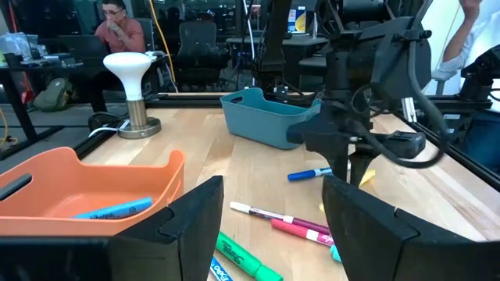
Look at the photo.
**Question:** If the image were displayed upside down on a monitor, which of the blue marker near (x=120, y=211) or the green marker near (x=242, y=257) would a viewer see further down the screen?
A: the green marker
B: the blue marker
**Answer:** B

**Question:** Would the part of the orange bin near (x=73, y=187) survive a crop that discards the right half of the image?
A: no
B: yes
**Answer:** B

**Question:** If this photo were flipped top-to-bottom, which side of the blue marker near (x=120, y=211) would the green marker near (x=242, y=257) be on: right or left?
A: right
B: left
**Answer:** A

